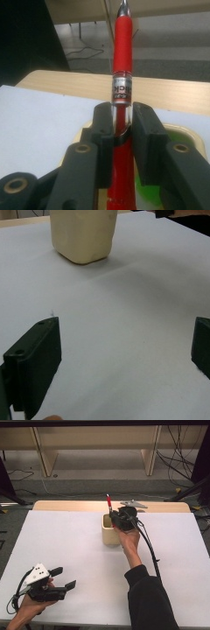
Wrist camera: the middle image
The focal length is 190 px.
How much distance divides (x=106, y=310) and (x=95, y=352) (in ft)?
0.22

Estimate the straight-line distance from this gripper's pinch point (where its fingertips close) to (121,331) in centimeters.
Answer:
10.6

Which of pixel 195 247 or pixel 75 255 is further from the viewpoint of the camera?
pixel 195 247

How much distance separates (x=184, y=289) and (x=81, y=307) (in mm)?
174

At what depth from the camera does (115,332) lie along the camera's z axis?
21.5 cm

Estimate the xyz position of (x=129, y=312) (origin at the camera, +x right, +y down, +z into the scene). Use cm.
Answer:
(3.2, -0.4, 24.5)

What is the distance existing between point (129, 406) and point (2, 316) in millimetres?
161

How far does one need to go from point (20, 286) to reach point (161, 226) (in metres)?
0.45

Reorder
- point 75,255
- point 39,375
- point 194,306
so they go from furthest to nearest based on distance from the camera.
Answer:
point 75,255 > point 194,306 > point 39,375

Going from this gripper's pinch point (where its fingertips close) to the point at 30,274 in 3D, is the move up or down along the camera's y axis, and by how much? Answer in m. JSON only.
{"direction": "up", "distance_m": 0.065}

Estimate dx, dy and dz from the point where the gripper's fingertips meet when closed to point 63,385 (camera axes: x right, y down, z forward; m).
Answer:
(-0.049, 0.054, 0.050)

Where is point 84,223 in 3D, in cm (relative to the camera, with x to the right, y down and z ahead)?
(-2.8, -12.4, 25.7)

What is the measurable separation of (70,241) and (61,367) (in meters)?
0.19

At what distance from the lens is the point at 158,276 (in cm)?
32.3

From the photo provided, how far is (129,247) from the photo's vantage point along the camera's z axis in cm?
39.0

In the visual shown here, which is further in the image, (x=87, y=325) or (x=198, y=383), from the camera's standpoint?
(x=87, y=325)

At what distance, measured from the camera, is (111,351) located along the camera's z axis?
19.5 cm

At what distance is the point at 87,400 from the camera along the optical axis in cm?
15.6

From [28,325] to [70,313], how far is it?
0.05 meters

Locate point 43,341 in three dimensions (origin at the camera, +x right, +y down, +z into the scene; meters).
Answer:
(-0.025, 0.011, 0.078)

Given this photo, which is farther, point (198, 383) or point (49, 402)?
point (198, 383)

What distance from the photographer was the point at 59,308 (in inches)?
9.10

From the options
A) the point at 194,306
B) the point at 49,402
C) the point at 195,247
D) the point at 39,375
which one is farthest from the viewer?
the point at 195,247

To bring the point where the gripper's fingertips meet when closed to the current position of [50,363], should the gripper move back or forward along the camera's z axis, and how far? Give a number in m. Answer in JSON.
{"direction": "back", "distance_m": 0.027}

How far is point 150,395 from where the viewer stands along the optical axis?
0.545 ft

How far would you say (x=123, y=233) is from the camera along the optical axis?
449 millimetres

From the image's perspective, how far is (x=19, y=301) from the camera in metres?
0.23
